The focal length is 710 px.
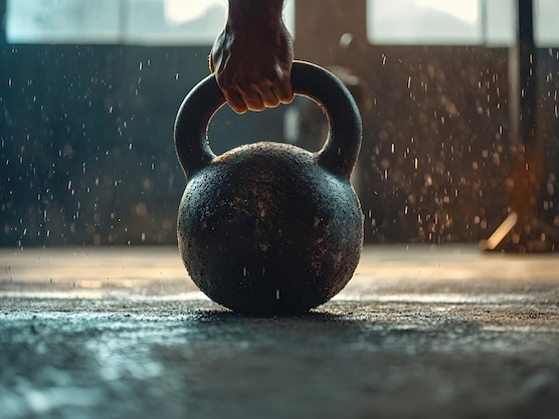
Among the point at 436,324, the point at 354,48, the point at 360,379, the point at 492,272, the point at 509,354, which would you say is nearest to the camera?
the point at 360,379

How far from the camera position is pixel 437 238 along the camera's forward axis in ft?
35.7

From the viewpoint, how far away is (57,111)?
1069 centimetres

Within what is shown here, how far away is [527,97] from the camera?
6284mm

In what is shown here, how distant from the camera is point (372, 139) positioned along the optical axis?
35.8 feet

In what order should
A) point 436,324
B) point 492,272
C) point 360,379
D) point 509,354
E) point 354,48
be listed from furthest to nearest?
1. point 354,48
2. point 492,272
3. point 436,324
4. point 509,354
5. point 360,379

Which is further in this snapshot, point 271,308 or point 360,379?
point 271,308

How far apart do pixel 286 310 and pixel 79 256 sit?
5.14 m

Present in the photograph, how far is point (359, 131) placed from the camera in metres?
1.96

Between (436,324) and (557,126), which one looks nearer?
(436,324)

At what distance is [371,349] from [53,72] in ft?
33.6

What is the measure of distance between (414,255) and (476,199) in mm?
4702

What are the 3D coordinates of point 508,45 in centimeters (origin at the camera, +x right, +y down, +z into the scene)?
(349, -250, 1079)

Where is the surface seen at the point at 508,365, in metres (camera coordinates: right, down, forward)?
(0.36, 0.25, 1.11)

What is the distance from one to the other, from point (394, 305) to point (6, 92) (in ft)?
32.0

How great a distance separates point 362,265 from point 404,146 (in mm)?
6237

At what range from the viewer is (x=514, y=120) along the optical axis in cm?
658

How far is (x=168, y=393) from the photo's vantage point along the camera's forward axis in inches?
36.8

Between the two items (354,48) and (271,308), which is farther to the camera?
(354,48)

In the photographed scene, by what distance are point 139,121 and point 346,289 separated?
824cm

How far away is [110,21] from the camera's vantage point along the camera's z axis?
10591 mm

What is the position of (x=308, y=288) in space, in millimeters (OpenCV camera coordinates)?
(72, 200, 1788)

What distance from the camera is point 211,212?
70.4 inches
